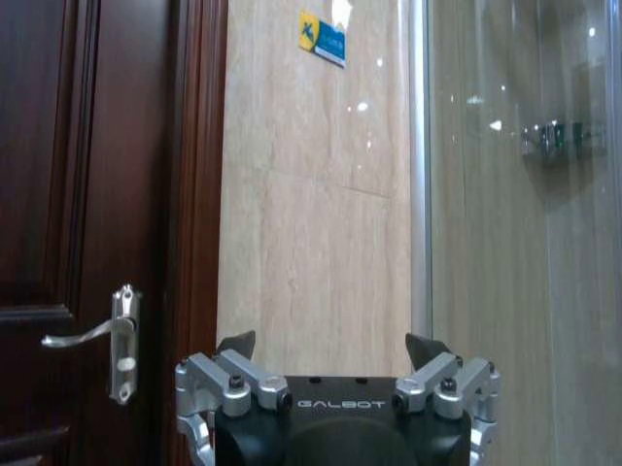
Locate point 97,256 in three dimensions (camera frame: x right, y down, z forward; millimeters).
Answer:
(-356, 27, 512)

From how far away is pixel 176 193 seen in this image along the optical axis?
50.3cm

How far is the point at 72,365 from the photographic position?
0.49 m

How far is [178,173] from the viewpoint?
19.81 inches

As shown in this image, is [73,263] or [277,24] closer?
[73,263]

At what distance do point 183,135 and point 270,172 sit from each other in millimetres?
158

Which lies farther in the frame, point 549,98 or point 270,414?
point 549,98

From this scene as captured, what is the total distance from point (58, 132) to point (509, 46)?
1420 millimetres

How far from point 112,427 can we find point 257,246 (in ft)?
1.06

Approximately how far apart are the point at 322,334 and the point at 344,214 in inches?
7.77

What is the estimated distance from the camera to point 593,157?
46.48 inches

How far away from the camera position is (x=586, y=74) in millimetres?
1213

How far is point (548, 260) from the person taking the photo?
1.27 meters

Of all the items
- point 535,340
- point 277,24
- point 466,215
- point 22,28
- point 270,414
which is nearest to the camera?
point 270,414

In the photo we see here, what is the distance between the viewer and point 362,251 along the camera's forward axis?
0.71 meters

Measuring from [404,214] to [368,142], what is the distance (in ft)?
0.55

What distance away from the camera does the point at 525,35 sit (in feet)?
4.21

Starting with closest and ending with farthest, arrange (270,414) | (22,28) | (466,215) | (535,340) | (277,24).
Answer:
1. (270,414)
2. (22,28)
3. (277,24)
4. (466,215)
5. (535,340)

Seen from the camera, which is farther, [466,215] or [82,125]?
[466,215]

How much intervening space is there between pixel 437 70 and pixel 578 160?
755 millimetres

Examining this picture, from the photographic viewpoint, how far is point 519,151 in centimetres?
119.2

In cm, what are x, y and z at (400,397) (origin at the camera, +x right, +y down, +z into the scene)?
(3.2, 4.7, 12.0)

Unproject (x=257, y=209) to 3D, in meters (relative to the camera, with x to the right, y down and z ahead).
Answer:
(-0.107, -0.035, 0.573)
